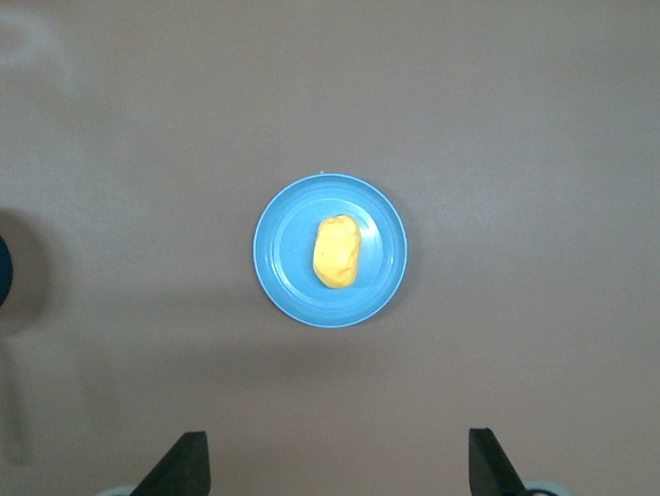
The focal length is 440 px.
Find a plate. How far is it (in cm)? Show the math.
Position in the image: (286, 237)
Endpoints: (254, 250), (407, 250)
Apparent size = 407 - 254 = 153 px
Physical size: about 19.7 cm
Depth = focal length * physical size / apparent size = 440 * 19.7 / 153 = 56.7 cm
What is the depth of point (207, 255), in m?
0.590
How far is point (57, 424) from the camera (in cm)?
60.6
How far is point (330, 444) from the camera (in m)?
0.605
